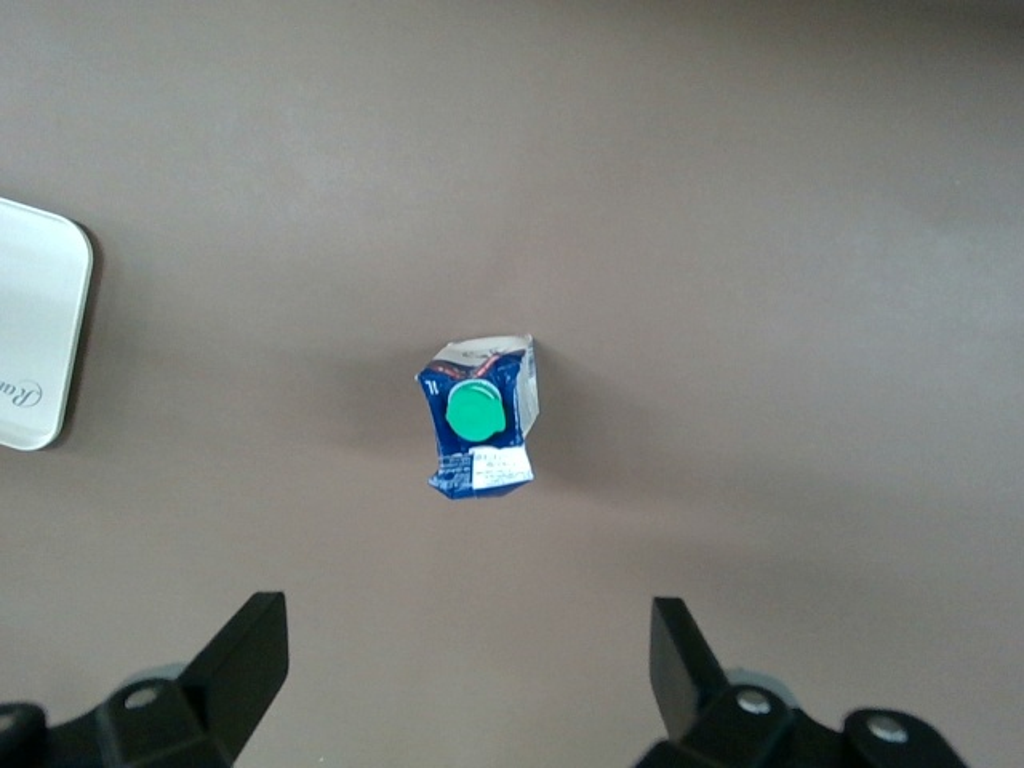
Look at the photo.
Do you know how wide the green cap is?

0.033 meters

